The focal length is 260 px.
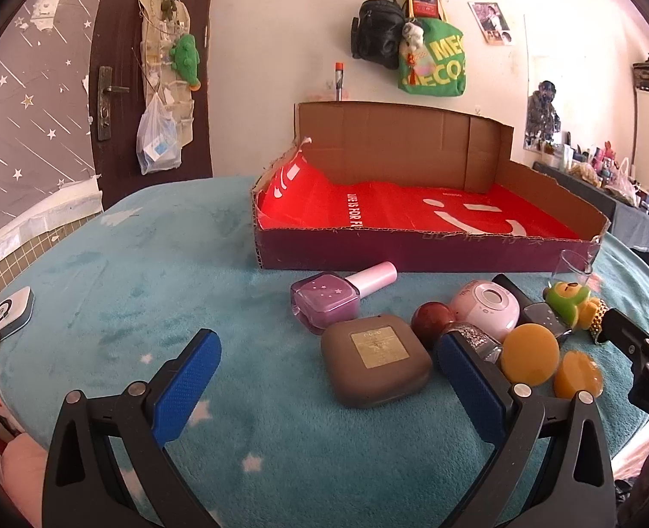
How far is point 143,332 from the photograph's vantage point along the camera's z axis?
142 millimetres

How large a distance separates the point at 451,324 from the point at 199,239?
0.247m

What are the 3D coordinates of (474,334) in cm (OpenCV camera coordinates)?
(7.5, 3.6, 11.5)

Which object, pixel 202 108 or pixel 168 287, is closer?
pixel 168 287

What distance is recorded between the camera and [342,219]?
11.44 inches

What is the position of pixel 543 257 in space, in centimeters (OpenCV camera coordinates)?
(20.3, -0.4, 18.4)

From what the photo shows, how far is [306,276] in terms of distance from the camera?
202 millimetres

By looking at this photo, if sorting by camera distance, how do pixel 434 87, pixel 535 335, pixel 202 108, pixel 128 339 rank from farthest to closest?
pixel 202 108 > pixel 434 87 > pixel 128 339 > pixel 535 335

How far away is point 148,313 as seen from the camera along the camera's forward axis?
158 mm

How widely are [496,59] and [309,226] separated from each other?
59.05 inches

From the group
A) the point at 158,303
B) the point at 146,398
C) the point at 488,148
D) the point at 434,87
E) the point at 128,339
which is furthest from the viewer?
the point at 434,87

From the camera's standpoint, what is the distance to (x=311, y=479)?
0.259 feet

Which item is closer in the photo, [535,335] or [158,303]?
[535,335]

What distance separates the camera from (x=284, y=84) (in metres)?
1.086

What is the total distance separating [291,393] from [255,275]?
4.24 inches

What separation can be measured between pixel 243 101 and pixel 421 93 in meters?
0.887

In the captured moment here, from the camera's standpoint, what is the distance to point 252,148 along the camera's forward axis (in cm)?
128.0

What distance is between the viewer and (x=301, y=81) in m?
1.073

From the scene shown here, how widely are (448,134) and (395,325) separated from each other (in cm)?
37.6

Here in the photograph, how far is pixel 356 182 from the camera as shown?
0.419 metres

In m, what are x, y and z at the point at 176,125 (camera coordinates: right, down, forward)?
(-0.640, -0.589, 0.895)

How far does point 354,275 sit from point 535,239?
0.513 feet

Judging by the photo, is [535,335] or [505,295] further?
[505,295]
